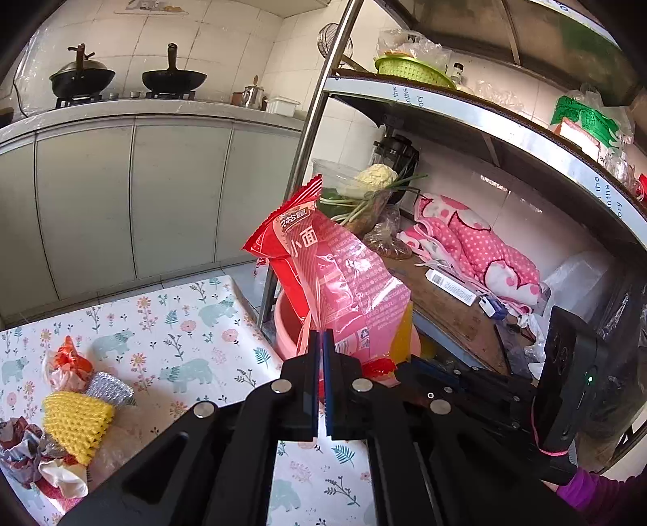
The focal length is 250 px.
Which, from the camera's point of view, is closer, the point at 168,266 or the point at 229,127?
the point at 229,127

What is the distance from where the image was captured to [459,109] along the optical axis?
1.016 ft

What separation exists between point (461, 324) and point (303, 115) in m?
1.109

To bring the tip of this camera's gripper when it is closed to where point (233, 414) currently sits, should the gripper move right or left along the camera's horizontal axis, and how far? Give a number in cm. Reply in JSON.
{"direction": "left", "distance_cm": 2.9}

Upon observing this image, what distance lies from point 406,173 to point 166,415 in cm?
71.1

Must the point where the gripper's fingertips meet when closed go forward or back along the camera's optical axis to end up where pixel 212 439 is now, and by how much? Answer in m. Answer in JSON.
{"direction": "back", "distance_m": 0.074}

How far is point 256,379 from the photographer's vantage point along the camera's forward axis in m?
0.270

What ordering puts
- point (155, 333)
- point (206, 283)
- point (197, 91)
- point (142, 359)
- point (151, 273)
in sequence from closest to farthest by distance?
1. point (142, 359)
2. point (155, 333)
3. point (206, 283)
4. point (151, 273)
5. point (197, 91)

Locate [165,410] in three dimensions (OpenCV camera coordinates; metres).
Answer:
(-0.164, 0.142, 0.196)

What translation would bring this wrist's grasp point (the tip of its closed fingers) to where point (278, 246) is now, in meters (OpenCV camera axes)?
(-0.027, -0.053, 0.027)

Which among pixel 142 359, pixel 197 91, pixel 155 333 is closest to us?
pixel 142 359

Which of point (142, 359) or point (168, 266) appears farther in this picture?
point (168, 266)

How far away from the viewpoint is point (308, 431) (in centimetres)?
6.6

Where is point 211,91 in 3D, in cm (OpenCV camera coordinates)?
(-63.3, -105.8, 104.0)

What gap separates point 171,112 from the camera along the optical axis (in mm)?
595

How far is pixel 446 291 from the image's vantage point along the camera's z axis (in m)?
0.511

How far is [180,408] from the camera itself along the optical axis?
0.674 feet

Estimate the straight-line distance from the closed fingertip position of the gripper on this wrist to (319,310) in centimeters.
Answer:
1.8

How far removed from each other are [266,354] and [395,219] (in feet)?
1.714

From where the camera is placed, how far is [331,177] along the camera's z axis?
1.743ft

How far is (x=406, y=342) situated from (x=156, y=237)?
99.8cm

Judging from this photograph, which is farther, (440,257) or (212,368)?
(440,257)

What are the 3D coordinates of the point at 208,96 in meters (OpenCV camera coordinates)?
(-0.650, -1.026, 1.049)

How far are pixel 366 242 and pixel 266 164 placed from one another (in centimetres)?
70.4

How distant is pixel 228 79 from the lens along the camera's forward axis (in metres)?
1.055

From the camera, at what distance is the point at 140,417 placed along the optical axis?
0.175m

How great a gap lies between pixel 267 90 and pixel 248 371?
152.2 cm
